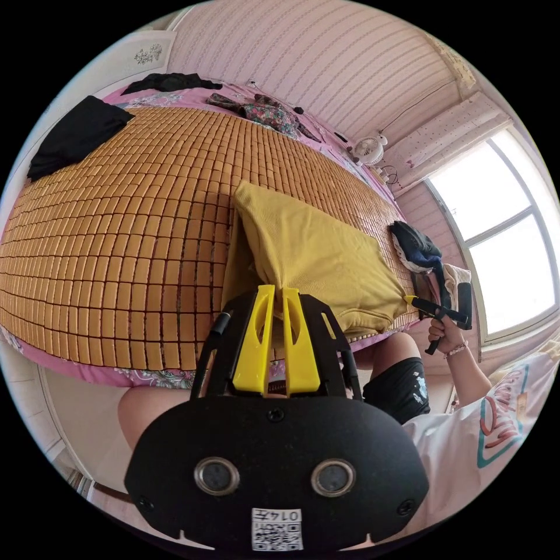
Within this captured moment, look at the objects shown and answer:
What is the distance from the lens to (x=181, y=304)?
0.585ft

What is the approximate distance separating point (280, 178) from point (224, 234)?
24.4cm

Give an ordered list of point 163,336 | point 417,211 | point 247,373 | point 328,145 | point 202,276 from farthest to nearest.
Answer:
point 417,211, point 328,145, point 202,276, point 163,336, point 247,373

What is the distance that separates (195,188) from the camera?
0.762ft

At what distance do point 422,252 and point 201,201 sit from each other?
31.13 inches

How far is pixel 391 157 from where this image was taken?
121.7 cm

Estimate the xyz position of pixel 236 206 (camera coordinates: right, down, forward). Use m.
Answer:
(-0.071, -0.121, 0.230)

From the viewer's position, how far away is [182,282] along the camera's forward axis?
0.186 metres

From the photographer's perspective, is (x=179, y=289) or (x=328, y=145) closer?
(x=179, y=289)

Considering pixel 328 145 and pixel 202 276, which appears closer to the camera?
pixel 202 276

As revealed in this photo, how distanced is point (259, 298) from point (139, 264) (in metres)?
0.182

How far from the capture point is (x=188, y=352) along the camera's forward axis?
6.52 inches

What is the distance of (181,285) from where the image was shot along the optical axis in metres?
0.184

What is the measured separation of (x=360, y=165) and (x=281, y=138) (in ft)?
2.144

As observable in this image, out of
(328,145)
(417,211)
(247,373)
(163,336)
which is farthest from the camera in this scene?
(417,211)

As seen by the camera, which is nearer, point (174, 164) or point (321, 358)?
point (321, 358)

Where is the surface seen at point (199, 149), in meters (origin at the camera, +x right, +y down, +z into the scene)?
(-0.185, -0.301, 0.260)

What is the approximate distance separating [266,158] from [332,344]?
47.1 centimetres

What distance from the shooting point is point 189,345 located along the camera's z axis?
16.8 cm

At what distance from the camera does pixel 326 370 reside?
0.065 m

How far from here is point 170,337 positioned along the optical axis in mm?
160

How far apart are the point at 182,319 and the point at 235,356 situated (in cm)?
14.4

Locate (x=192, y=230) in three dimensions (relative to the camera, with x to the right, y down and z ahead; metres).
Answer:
(-0.132, -0.080, 0.210)
